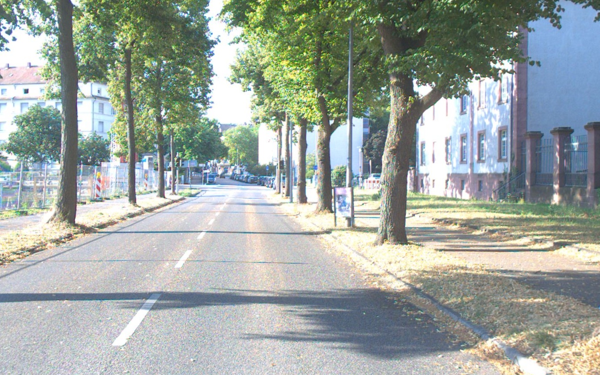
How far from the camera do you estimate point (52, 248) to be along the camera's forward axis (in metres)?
16.8

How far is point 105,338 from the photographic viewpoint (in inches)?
272

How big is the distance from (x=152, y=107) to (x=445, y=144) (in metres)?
23.2

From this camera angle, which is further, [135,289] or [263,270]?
[263,270]

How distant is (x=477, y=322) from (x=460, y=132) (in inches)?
1781

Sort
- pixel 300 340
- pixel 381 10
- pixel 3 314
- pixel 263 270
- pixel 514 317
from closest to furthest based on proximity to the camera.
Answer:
pixel 300 340 < pixel 514 317 < pixel 3 314 < pixel 263 270 < pixel 381 10

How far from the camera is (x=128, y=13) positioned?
74.4 ft

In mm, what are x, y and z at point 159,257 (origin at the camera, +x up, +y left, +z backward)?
(-1370, 2860, -14554)

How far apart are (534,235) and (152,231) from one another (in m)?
11.6

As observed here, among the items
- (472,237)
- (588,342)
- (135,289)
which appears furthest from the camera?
(472,237)

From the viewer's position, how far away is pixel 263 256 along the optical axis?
1488 cm

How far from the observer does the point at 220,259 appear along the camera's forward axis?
46.7ft

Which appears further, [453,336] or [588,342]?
[453,336]

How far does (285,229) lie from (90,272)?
11703 millimetres

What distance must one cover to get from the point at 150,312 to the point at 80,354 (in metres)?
2.06

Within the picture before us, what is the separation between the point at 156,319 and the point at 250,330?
1.25 meters

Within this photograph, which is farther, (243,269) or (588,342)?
(243,269)

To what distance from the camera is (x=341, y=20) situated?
17.3 metres

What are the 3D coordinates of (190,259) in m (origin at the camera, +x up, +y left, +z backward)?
(-1.36, 2.15, -14.11)

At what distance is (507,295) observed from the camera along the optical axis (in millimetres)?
9185

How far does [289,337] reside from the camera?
7.15 m

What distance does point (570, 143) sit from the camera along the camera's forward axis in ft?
117

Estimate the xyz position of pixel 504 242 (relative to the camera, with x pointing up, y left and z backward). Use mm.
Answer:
(-1249, -4821, -17270)
